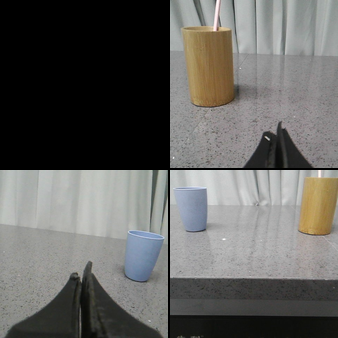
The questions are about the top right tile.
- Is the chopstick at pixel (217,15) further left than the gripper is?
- Yes
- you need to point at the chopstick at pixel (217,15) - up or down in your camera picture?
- Up
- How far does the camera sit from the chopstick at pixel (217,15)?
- 36 cm
